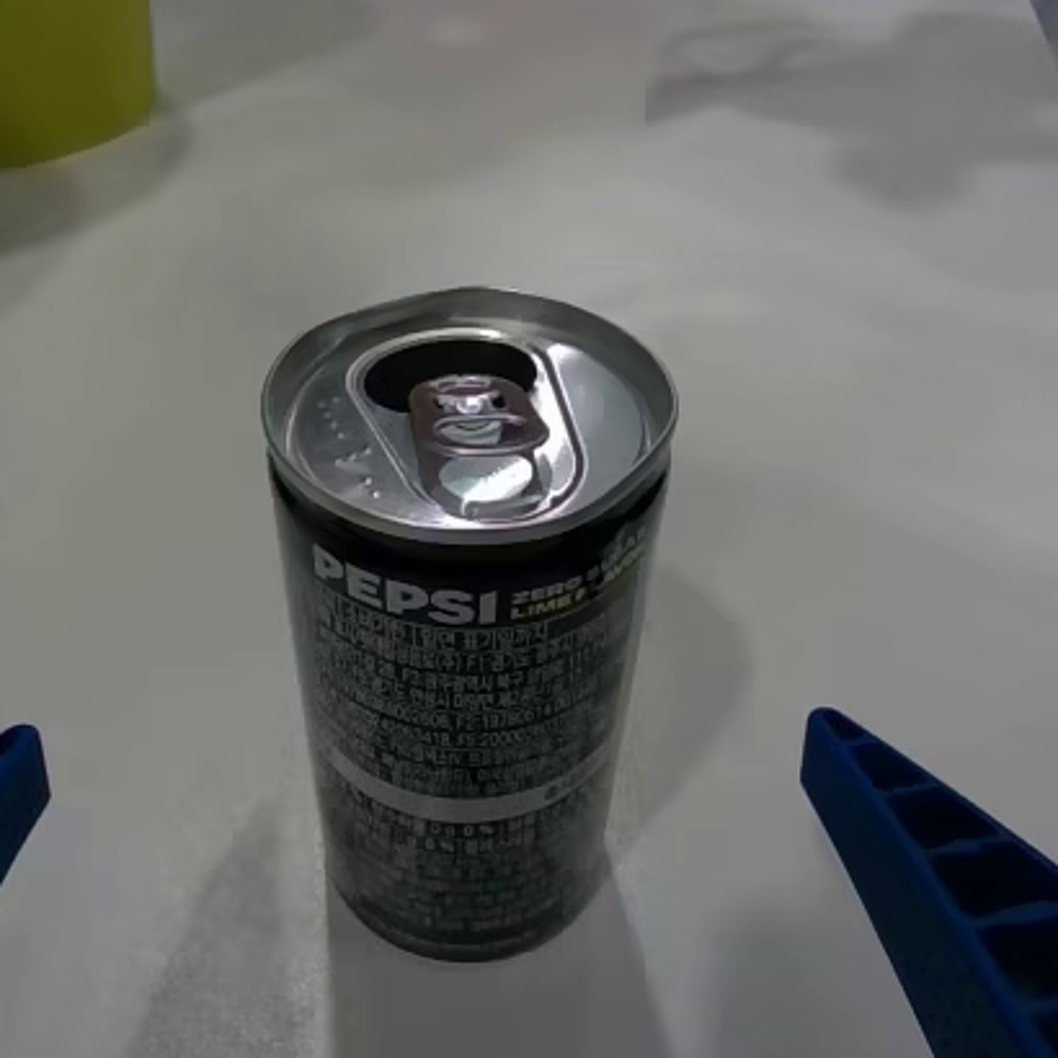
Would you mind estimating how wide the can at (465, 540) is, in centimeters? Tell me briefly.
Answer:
A grasp on the can at (465, 540) requires a jaw opening of about 4.8 centimeters.
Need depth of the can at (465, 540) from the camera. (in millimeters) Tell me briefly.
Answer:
The can at (465, 540) lies at roughly 113 millimeters from the camera.
